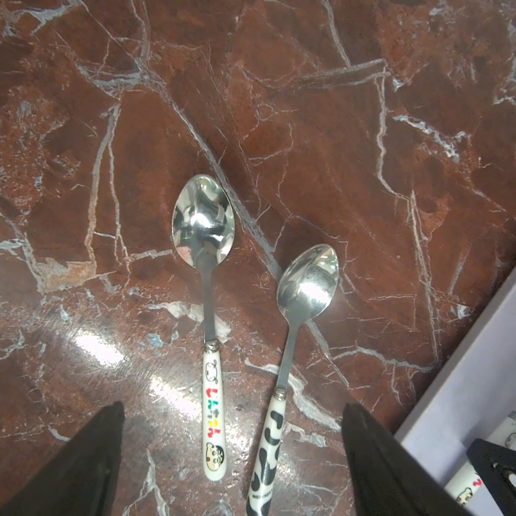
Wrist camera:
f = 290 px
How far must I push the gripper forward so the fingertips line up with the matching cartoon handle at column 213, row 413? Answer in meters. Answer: 0.058 m.
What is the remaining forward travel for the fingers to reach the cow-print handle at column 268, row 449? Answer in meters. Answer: 0.053 m.
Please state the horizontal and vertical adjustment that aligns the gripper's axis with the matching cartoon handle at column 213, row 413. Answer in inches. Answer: Left 0.4 in, down 3.0 in.
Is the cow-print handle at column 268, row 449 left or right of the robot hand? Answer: Right.
